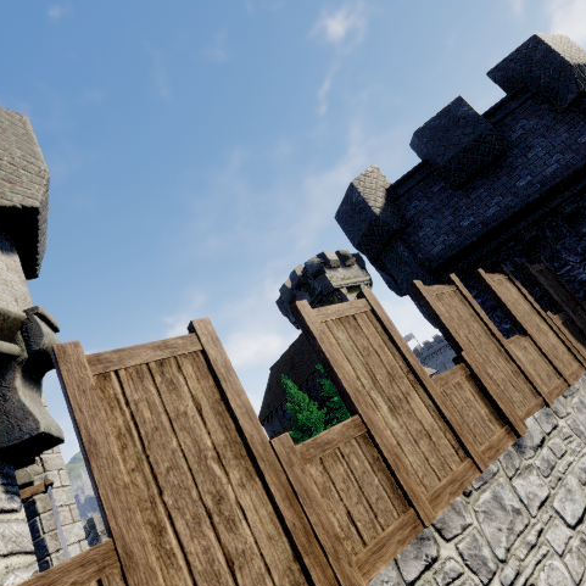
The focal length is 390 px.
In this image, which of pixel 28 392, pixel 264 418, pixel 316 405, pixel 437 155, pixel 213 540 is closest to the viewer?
pixel 213 540

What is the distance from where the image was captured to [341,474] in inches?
114

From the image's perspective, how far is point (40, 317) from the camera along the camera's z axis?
14.3 ft

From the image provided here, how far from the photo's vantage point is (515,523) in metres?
3.42

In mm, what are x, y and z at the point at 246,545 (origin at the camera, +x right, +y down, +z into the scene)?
(-281, 1553, 2295)

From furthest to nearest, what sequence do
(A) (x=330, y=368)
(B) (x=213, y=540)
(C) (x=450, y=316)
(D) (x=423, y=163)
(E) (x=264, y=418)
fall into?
(E) (x=264, y=418)
(D) (x=423, y=163)
(C) (x=450, y=316)
(A) (x=330, y=368)
(B) (x=213, y=540)

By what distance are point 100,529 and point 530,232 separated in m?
78.5

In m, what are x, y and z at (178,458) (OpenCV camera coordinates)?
(-0.73, 1.06, 2.44)

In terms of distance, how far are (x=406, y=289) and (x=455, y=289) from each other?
4.66m

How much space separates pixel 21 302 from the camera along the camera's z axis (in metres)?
4.37

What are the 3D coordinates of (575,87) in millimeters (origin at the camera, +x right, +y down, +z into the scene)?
(6240, -4494, 8721)

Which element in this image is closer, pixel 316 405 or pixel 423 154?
pixel 423 154

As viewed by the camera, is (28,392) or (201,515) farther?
(28,392)

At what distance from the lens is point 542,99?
30.6ft

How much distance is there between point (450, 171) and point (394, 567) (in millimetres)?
8986

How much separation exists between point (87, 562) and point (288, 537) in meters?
1.16

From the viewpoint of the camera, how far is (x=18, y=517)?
11.7 ft

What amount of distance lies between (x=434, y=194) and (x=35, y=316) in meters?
8.98

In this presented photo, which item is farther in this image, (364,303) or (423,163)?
(423,163)

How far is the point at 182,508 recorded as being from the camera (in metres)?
2.27

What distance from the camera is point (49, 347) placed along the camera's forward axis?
4256mm

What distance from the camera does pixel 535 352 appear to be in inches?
222

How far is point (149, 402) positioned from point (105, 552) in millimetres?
870
